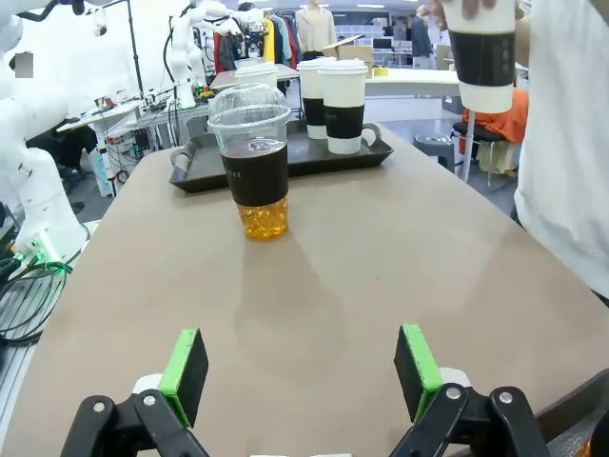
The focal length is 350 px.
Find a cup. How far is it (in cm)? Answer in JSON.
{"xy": [343, 76], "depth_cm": 53.9}
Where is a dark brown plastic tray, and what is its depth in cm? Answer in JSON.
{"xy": [197, 162], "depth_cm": 67.6}
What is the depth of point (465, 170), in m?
2.294
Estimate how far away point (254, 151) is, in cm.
33.7
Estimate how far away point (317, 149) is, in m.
0.666
